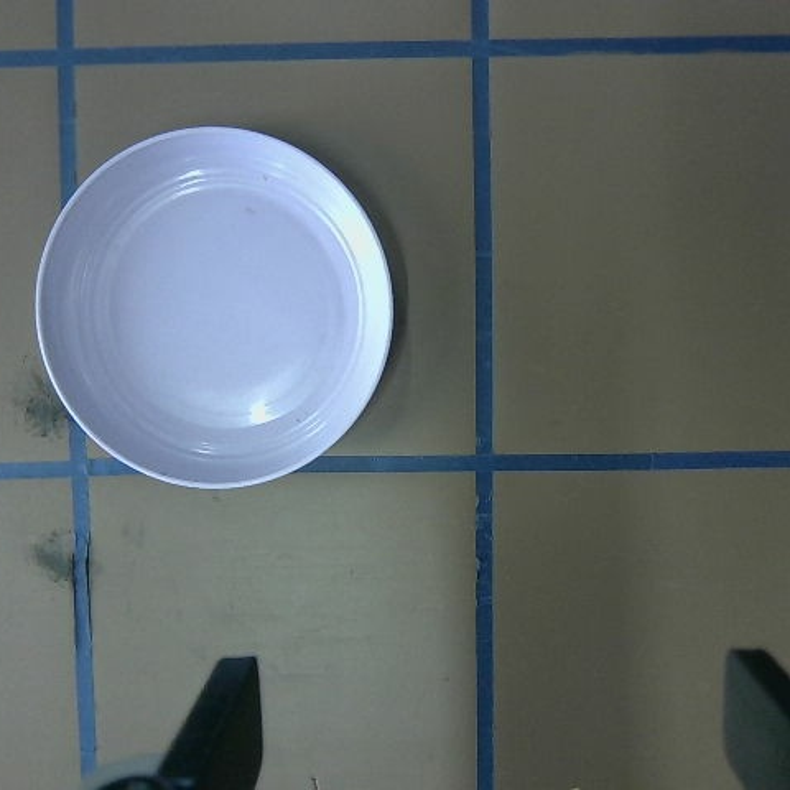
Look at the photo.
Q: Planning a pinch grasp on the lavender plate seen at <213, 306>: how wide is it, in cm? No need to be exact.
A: 20 cm.
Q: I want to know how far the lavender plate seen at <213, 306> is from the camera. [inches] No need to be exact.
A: 18 in.
